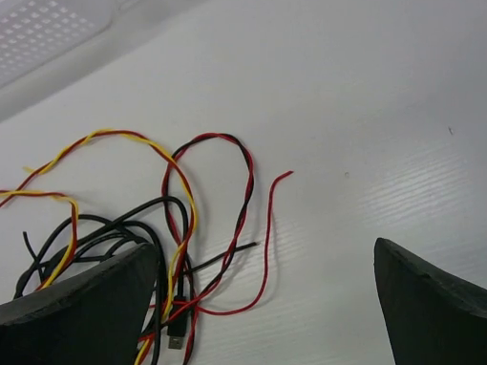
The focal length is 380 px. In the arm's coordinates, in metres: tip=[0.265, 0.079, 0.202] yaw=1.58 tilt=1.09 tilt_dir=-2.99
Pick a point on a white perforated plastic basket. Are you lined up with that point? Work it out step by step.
White perforated plastic basket: at (30, 15)
Where the gripper would land if it went straight down: (329, 265)
Offset right in the image ~ -0.242 m
Offset up in the image ~ 0.218 m
Image right, in the arm's axes = (cos(yaw), sin(yaw)) = (cos(1.58), sin(1.58)) = (-0.009, 1.000)
Image up, in the arm's axes = (-sin(yaw), cos(yaw)) = (-1.000, -0.009)
Move = offset right * image right + offset up * image up = -0.242 * (-0.009, 1.000) + 0.218 * (-1.000, -0.009) = (-0.216, -0.244) m
Goal = tip + move = (0.265, 0.079) + (-0.216, -0.244) = (0.049, -0.165) m
Length of the move = sqrt((-0.216)**2 + (-0.244)**2) = 0.326 m
Lined up (within 0.02 m)? 0.326 >= 0.02, so no
